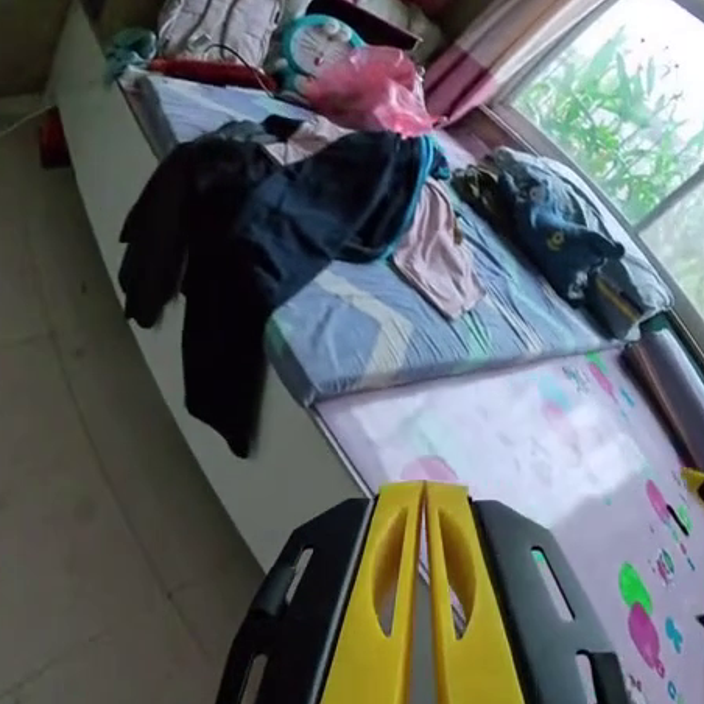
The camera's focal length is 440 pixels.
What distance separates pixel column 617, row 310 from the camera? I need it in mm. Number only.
1765

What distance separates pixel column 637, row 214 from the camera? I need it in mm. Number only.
2620

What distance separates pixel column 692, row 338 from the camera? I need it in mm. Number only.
2345

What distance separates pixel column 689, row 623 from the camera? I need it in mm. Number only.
771

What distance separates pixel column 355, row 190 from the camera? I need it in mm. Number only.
955

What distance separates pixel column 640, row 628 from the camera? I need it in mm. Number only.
680

